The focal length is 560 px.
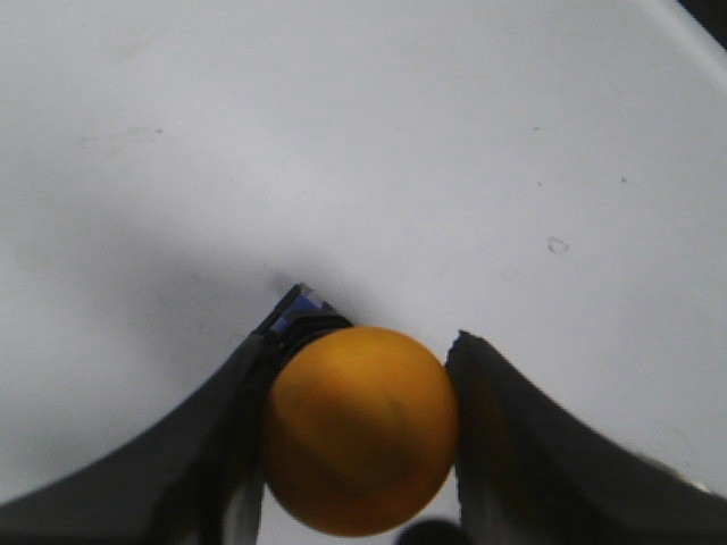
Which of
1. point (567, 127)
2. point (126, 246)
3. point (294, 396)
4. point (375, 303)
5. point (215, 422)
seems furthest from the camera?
point (567, 127)

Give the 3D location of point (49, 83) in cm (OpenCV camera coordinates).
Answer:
(-9.5, -5.0, 17.0)

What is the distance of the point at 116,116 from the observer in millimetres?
175

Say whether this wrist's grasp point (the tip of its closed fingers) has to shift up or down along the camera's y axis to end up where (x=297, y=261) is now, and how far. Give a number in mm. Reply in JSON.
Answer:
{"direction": "up", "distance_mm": 29}

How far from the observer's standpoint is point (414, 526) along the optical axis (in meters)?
0.204

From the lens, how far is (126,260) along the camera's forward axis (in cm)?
17.6

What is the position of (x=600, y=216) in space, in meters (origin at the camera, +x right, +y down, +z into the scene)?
(0.095, -0.013, 0.226)

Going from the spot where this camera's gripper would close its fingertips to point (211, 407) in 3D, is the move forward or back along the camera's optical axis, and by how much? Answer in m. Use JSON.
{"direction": "back", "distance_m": 0.034}

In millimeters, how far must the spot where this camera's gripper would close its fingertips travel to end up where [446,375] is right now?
20

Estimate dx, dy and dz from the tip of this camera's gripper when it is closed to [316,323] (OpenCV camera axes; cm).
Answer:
(-1.5, -1.0, 5.7)

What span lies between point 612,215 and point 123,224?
7.22 inches

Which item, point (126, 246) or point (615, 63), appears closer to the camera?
point (126, 246)

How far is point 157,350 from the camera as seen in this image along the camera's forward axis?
17.9cm

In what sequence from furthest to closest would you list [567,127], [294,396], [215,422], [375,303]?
[567,127] > [375,303] > [294,396] > [215,422]

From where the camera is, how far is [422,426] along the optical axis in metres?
0.102

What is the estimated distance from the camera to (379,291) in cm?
20.0

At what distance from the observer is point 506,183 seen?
0.702 feet

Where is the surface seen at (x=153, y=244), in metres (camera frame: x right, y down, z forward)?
(-0.067, -0.001, 0.178)

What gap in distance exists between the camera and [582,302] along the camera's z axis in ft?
0.733

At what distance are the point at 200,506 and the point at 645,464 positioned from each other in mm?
52

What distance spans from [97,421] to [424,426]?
0.394 ft

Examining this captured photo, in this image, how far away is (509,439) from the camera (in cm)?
7.8

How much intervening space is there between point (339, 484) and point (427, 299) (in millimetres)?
113

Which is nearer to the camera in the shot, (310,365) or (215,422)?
(215,422)

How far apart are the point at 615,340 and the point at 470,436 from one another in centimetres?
15.4

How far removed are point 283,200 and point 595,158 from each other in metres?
0.127

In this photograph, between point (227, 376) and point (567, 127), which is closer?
point (227, 376)
